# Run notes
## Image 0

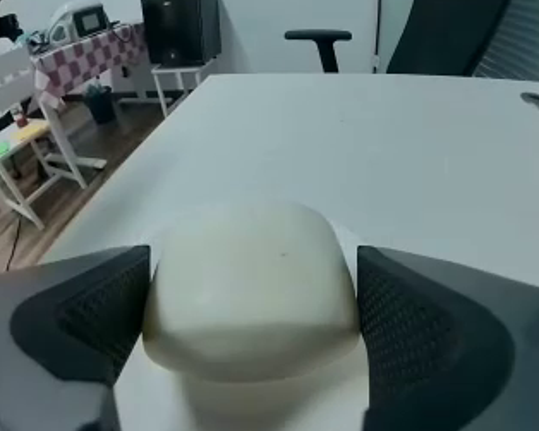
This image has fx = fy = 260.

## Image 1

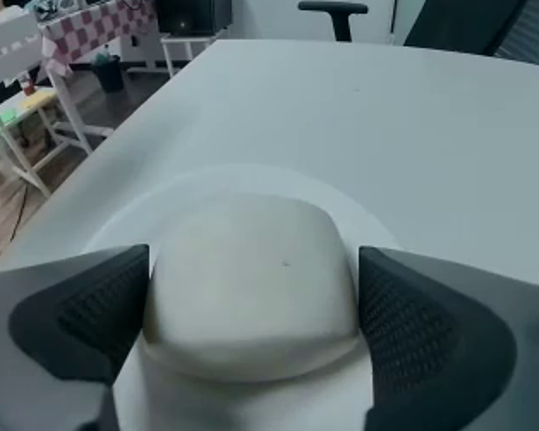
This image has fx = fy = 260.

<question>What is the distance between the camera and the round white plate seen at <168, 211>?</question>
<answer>141 millimetres</answer>
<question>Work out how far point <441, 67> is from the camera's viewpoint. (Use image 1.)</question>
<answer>250 millimetres</answer>
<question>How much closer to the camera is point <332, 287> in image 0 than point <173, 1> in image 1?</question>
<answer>1088 millimetres</answer>
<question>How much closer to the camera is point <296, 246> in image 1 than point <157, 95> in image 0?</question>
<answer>1979 millimetres</answer>
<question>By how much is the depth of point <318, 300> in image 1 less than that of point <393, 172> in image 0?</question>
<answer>119 millimetres</answer>
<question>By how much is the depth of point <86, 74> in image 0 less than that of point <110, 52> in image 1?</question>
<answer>853 millimetres</answer>
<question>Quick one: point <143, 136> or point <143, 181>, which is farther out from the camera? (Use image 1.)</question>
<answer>point <143, 136></answer>
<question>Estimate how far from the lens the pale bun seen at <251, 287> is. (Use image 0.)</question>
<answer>78 millimetres</answer>
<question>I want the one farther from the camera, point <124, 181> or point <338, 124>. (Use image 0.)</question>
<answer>point <338, 124></answer>
